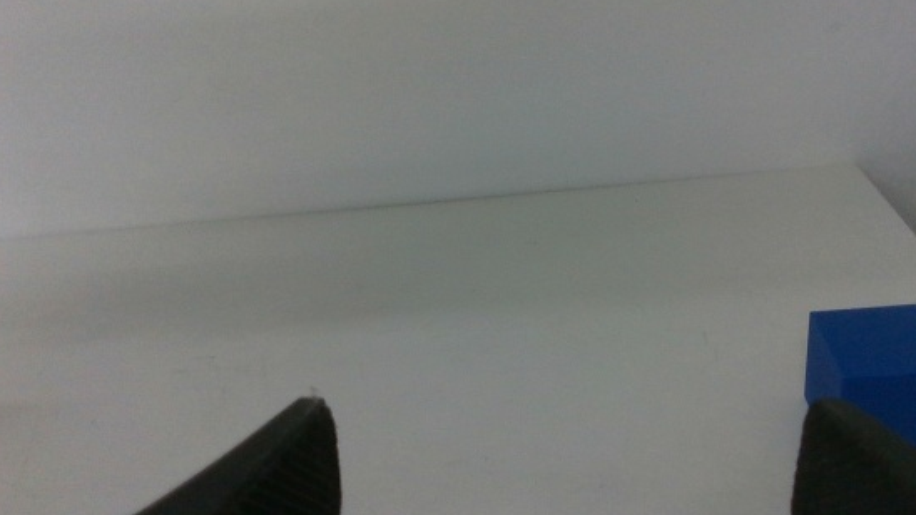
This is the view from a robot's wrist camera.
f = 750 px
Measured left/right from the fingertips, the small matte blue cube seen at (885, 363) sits 14cm right.
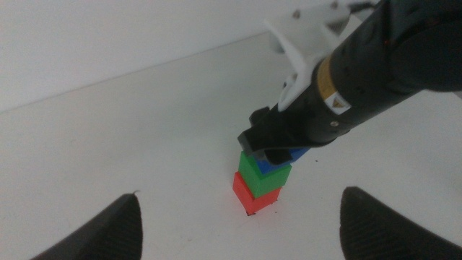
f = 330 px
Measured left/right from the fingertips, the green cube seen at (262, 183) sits 4cm right.
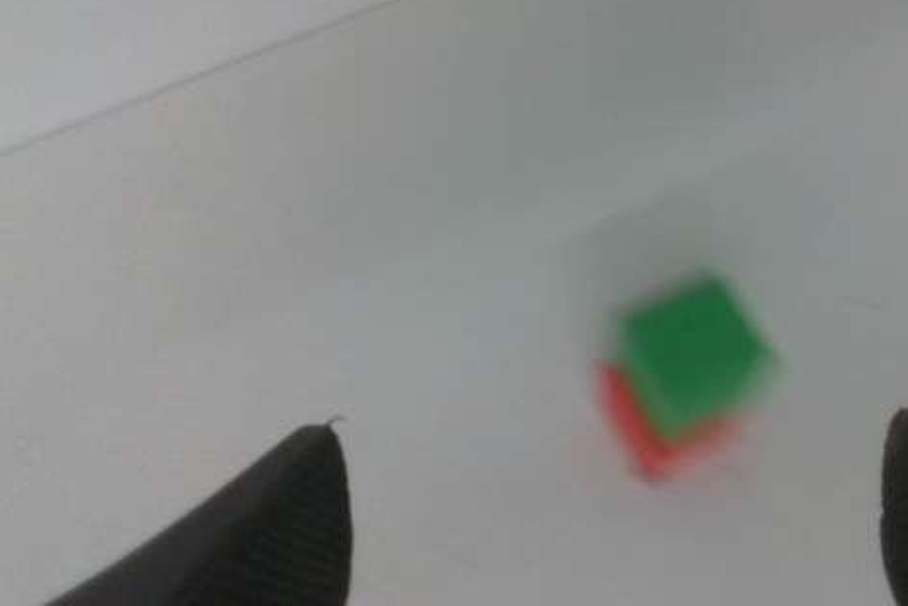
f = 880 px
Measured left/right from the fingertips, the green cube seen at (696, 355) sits 4cm right.
